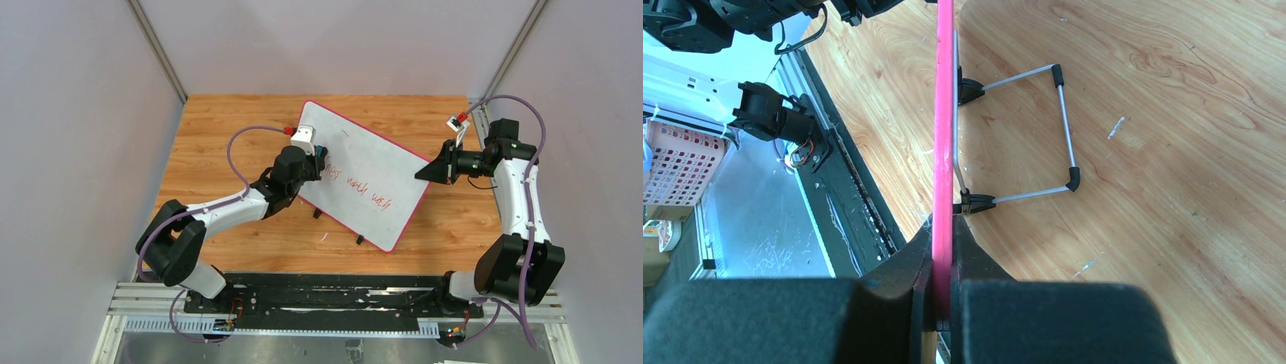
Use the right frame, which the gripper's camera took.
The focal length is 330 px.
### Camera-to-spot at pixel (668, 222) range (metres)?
1.006

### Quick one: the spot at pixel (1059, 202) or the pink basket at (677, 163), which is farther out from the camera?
pink basket at (677, 163)

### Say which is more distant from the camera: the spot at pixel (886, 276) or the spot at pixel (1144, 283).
spot at pixel (1144, 283)

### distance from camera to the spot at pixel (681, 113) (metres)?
0.803

